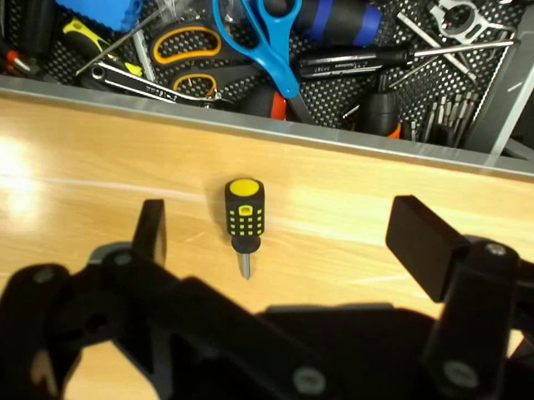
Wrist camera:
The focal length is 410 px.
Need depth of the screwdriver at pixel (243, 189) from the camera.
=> 32.8 cm
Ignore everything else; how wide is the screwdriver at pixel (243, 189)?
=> 3.0 cm
